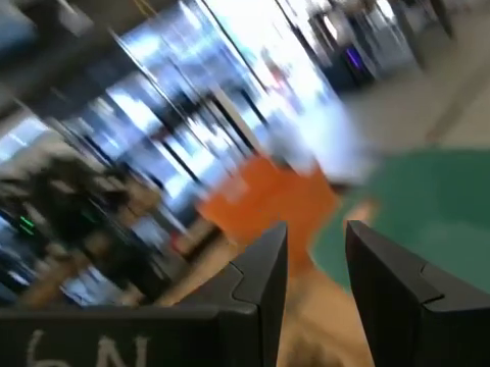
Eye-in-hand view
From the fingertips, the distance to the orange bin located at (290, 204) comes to 37.9cm.
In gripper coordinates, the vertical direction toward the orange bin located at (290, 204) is down.
